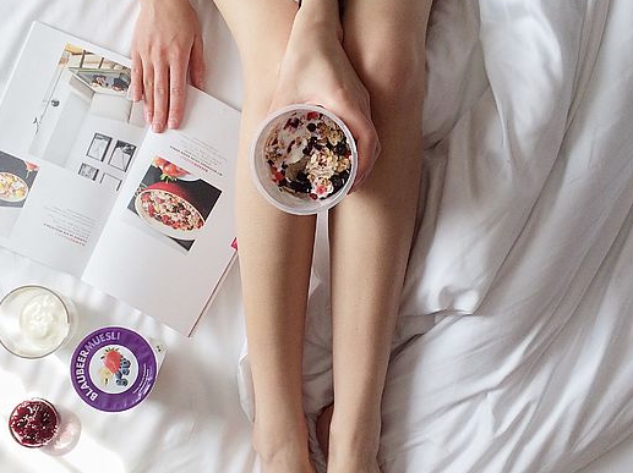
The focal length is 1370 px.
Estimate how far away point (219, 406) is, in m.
1.49
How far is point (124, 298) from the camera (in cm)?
149.3
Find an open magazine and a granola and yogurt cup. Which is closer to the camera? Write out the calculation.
Open magazine: pixel (107, 181), depth: about 151.8 cm
Granola and yogurt cup: pixel (304, 159), depth: about 126.3 cm
Compare the depths: 126.3 < 151.8
Closer to the camera: granola and yogurt cup
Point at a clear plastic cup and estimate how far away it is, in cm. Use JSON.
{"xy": [265, 169], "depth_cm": 125.8}
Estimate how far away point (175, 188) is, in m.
1.50
